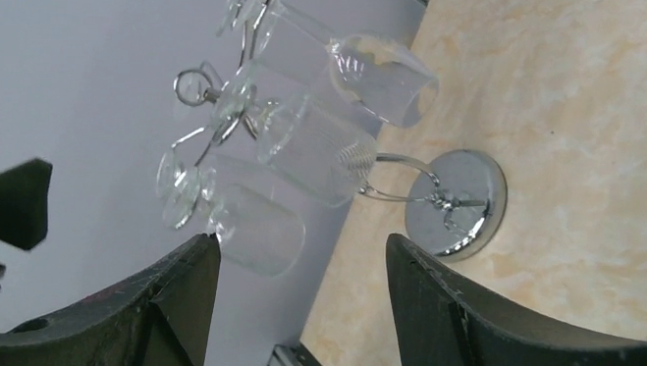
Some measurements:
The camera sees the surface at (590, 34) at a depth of 474 millimeters.
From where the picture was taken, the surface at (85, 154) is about 603 millimeters away.
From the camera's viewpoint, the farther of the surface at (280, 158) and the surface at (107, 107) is the surface at (107, 107).
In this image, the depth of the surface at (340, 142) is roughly 331 millimeters.
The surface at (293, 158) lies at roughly 316 millimeters from the camera.
